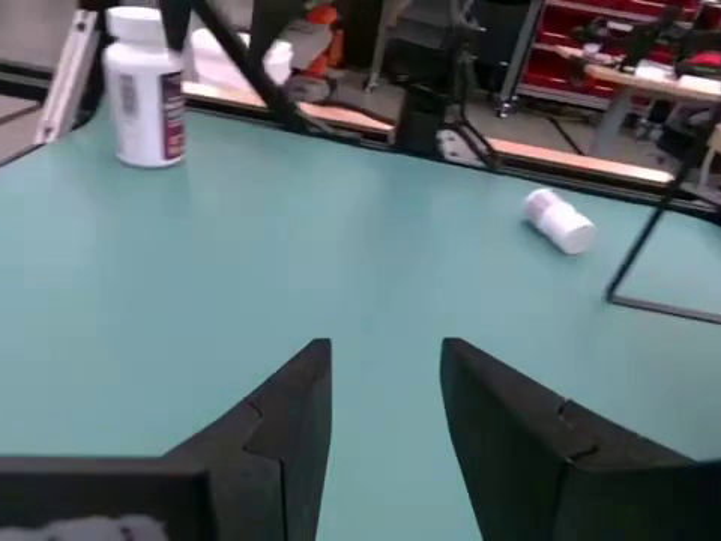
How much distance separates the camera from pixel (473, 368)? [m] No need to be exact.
About 0.09 metres.
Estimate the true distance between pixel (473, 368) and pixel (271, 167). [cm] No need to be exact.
I get 43 centimetres.
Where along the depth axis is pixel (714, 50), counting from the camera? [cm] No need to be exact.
Roughly 221 centimetres from the viewpoint.
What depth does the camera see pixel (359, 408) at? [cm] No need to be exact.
Depth: 26 centimetres.
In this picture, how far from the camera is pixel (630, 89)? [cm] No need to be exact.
Around 215 centimetres.
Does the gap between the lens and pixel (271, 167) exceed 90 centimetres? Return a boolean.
false
